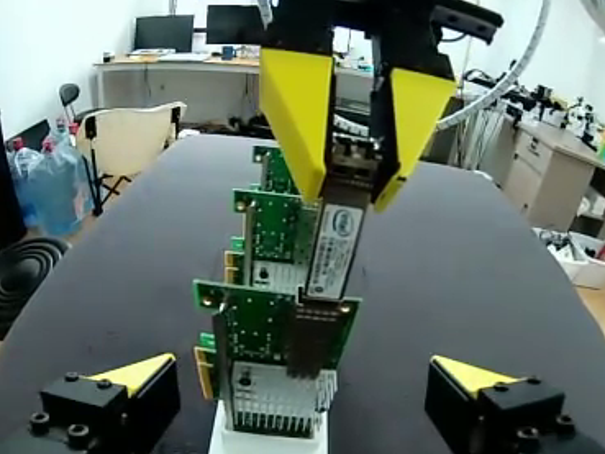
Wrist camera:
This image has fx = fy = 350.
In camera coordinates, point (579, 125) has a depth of 217 cm.
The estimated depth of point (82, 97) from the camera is 222 cm.
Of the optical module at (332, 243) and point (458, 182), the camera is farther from point (458, 182).
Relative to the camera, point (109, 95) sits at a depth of 251 cm.
